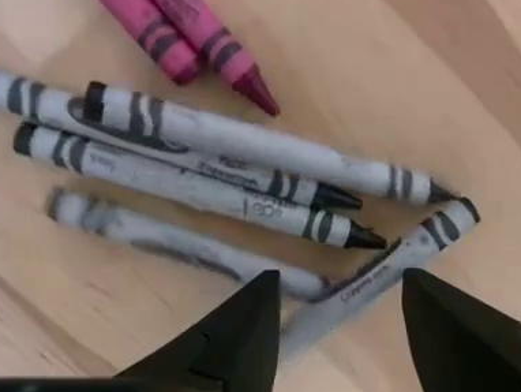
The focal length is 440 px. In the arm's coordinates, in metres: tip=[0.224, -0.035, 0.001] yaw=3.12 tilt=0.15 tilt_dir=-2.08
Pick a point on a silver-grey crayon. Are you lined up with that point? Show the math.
Silver-grey crayon: at (127, 111)
Spot straight below the gripper: (343, 272)
Error right in the image: about -0.050 m
Error up in the image: about 0.042 m
Image right, in the arm's axes = (cos(yaw), sin(yaw)) = (cos(3.12), sin(3.12)) = (-1.000, 0.022)
Image up, in the arm's axes = (-sin(yaw), cos(yaw)) = (-0.022, -1.000)
Move = error right * image right + error up * image up = -0.050 * (-1.000, 0.022) + 0.042 * (-0.022, -1.000) = (0.049, -0.043) m
New position = tip + move = (0.224, -0.035) + (0.049, -0.043) = (0.273, -0.078) m
Distance to move = sqrt(0.049^2 + (-0.043)^2) = 0.065 m
Lined up (within 0.02 m)? 0.065 >= 0.02, so no
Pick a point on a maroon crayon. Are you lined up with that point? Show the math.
Maroon crayon: at (188, 7)
Spot straight below the gripper: (343, 272)
Error right in the image: about -0.035 m
Error up in the image: about 0.063 m
Image right, in the arm's axes = (cos(yaw), sin(yaw)) = (cos(3.12), sin(3.12)) = (-1.000, 0.022)
Image up, in the arm's axes = (-sin(yaw), cos(yaw)) = (-0.022, -1.000)
Move = error right * image right + error up * image up = -0.035 * (-1.000, 0.022) + 0.063 * (-0.022, -1.000) = (0.034, -0.064) m
New position = tip + move = (0.224, -0.035) + (0.034, -0.064) = (0.258, -0.099) m
Distance to move = sqrt(0.034^2 + (-0.064)^2) = 0.072 m
Lined up (within 0.02 m)? 0.072 >= 0.02, so no
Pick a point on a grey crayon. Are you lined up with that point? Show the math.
Grey crayon: at (79, 211)
Spot straight below the gripper: (343, 272)
Error right in the image: about -0.062 m
Error up in the image: about 0.019 m
Image right, in the arm's axes = (cos(yaw), sin(yaw)) = (cos(3.12), sin(3.12)) = (-1.000, 0.022)
Image up, in the arm's axes = (-sin(yaw), cos(yaw)) = (-0.022, -1.000)
Move = error right * image right + error up * image up = -0.062 * (-1.000, 0.022) + 0.019 * (-0.022, -1.000) = (0.062, -0.020) m
New position = tip + move = (0.224, -0.035) + (0.062, -0.020) = (0.286, -0.055) m
Distance to move = sqrt(0.062^2 + (-0.020)^2) = 0.065 m
Lined up (within 0.02 m)? 0.065 >= 0.02, so no
